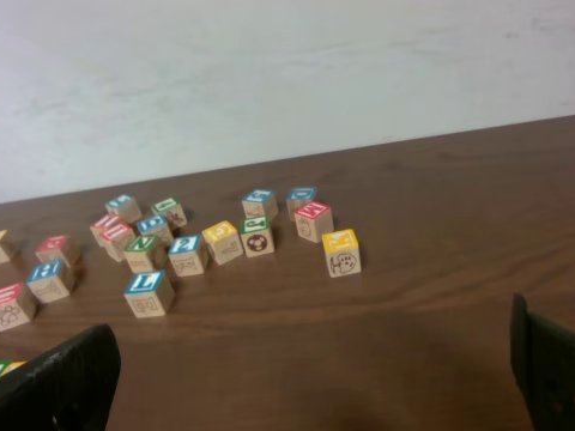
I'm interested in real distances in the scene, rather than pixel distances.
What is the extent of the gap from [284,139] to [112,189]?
0.30 m

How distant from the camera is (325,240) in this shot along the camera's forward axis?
1.204ft

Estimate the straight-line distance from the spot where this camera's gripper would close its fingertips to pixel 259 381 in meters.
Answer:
0.21

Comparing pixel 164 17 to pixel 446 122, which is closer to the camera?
pixel 164 17

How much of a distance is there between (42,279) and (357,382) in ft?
1.08

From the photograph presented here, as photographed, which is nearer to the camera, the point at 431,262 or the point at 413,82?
the point at 431,262

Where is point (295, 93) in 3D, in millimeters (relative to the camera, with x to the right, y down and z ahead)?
(12, -179, 572)

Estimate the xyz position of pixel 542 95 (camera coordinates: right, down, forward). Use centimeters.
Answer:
(38.0, -17.9, 55.5)

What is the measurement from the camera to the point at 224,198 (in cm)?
55.0

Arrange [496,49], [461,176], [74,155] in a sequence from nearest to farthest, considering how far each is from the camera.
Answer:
1. [461,176]
2. [496,49]
3. [74,155]

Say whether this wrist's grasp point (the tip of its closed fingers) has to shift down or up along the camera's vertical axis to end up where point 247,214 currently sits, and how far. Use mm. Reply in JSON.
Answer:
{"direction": "up", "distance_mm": 35}

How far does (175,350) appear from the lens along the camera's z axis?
0.33 meters

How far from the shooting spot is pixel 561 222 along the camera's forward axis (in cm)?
36.8

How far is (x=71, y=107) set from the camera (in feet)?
1.97

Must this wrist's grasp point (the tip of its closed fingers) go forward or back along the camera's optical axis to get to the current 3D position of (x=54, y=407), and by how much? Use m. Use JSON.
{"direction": "back", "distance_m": 0.022}

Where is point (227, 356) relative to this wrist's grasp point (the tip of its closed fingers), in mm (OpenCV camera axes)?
(-52, 78, 218)

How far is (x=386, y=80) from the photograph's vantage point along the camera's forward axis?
0.56m

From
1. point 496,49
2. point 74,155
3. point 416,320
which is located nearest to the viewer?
point 416,320

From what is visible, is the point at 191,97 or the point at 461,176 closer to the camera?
the point at 461,176

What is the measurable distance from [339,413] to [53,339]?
0.907 feet

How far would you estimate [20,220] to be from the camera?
612 millimetres

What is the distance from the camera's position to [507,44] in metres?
0.52

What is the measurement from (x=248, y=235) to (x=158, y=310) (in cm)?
11.1

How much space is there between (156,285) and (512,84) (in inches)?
21.69

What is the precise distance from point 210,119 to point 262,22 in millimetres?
160

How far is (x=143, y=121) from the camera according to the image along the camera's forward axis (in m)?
0.61

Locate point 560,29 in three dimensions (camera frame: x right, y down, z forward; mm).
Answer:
(374, -256, 509)
